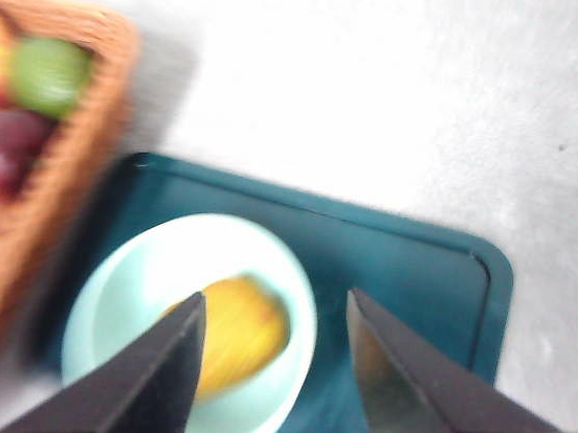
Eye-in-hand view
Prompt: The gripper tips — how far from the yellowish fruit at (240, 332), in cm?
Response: 13.0 centimeters in a straight line.

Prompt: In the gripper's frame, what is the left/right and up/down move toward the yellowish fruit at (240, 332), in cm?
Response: Move 1.8 centimeters left and 8.4 centimeters down.

